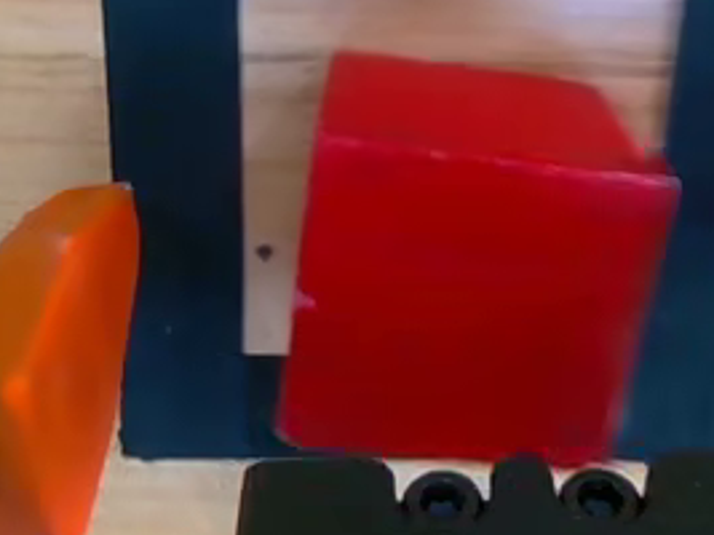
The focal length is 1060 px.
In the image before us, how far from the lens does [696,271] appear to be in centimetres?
16.4

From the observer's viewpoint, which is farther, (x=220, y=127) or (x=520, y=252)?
(x=220, y=127)

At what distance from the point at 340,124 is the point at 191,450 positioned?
8.7 cm

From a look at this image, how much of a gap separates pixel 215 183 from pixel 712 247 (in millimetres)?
77

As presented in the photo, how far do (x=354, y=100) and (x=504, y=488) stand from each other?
0.185ft

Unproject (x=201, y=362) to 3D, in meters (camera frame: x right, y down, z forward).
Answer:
(-0.025, 0.015, 0.173)

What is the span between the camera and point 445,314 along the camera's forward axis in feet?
0.377

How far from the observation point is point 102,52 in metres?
0.152

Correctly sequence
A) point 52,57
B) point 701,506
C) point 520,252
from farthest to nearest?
point 52,57, point 520,252, point 701,506

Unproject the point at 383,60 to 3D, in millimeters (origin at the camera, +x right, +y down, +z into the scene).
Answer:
(4, -29, 146)

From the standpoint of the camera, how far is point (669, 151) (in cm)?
15.6

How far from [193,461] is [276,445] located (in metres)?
0.015

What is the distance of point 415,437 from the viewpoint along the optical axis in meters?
0.123

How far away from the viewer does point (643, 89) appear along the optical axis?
15.2 cm

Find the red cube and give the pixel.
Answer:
(469, 268)

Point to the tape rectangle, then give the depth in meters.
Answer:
(177, 41), 0.151 meters

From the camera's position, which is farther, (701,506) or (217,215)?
(217,215)

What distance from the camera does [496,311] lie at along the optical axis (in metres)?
0.114

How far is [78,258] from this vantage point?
0.387 ft
